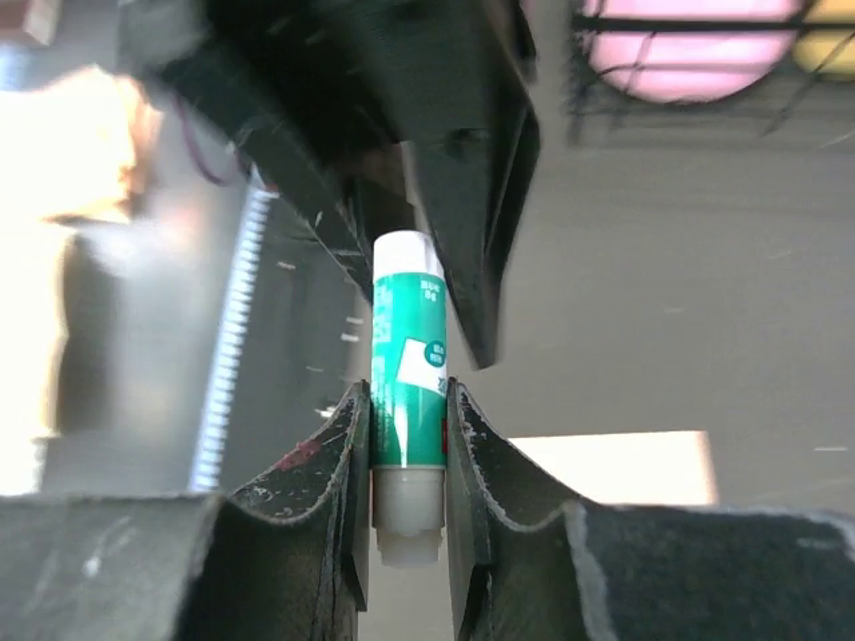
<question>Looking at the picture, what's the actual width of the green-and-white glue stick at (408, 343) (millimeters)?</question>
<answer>19 mm</answer>
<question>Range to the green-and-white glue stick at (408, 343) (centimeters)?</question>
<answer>13.1 cm</answer>
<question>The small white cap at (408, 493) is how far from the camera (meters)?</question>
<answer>0.124 m</answer>
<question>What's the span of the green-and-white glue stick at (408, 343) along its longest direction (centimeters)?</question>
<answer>8.3 cm</answer>
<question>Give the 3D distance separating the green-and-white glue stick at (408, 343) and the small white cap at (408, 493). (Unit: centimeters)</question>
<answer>3.6 cm</answer>
